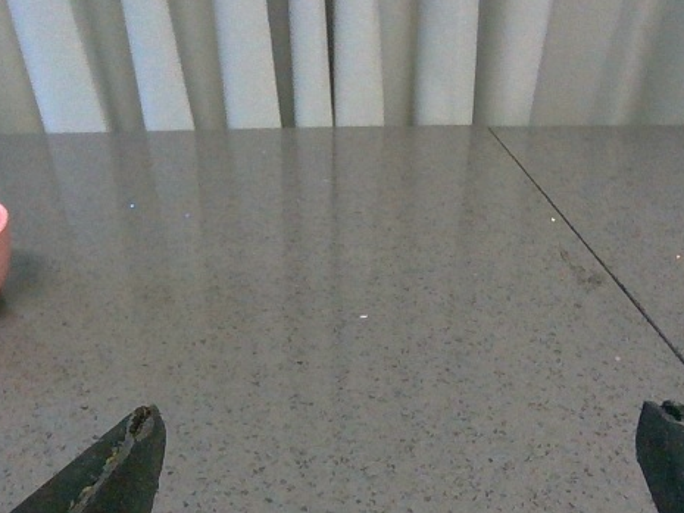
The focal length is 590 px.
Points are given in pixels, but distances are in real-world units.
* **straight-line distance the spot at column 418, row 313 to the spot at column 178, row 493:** 0.177 metres
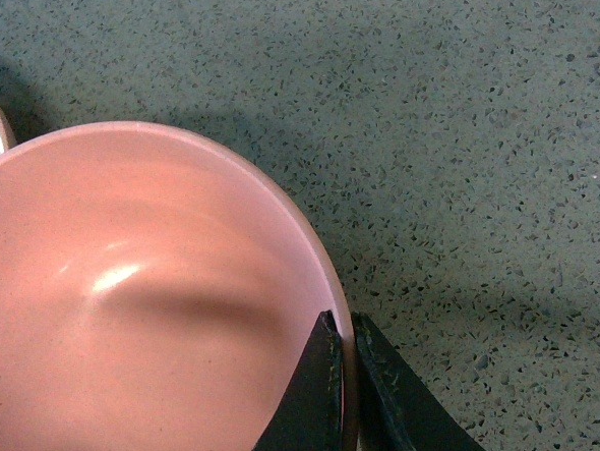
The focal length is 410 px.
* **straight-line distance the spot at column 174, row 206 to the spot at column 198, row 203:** 0.010 metres
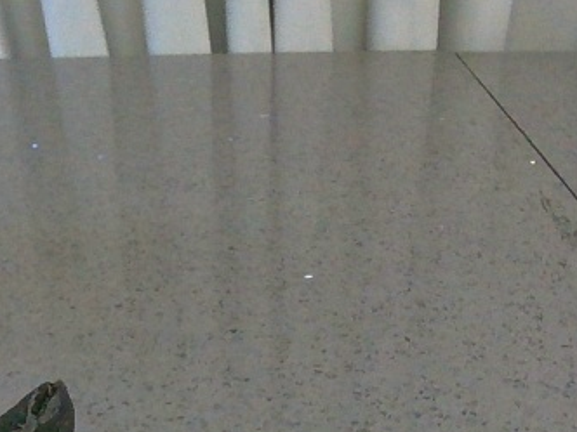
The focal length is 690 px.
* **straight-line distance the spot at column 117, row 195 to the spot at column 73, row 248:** 0.068 metres
